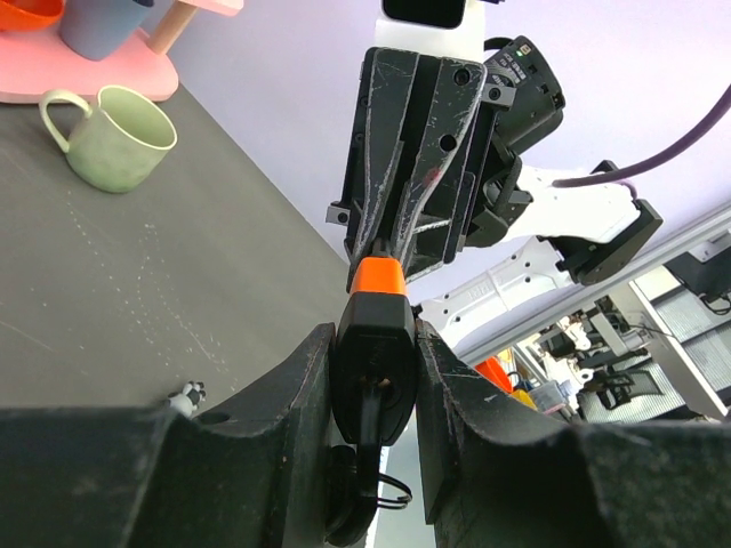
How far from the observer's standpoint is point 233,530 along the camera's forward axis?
5.1cm

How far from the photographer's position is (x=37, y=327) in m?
0.371

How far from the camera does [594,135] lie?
767 mm

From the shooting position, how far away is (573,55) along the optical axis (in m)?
0.716

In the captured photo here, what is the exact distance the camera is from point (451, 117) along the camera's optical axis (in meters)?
0.205

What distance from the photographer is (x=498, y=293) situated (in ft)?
1.887

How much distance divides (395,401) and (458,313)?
0.486 m

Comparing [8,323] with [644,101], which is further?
[644,101]

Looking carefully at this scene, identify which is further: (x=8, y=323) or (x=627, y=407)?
(x=627, y=407)

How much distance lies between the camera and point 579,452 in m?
0.032

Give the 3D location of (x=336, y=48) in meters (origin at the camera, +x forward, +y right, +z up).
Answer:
(0.758, -0.060, 0.386)

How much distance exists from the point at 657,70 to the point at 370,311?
2.696ft

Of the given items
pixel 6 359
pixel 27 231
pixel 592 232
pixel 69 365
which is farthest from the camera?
pixel 592 232

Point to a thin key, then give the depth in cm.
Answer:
(370,440), 11.0 cm

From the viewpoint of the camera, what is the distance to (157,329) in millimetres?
462

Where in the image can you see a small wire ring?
(395, 496)

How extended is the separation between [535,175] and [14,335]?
46.3cm

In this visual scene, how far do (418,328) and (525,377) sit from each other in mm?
1460

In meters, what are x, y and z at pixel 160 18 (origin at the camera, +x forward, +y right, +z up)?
(0.712, -0.340, 0.413)
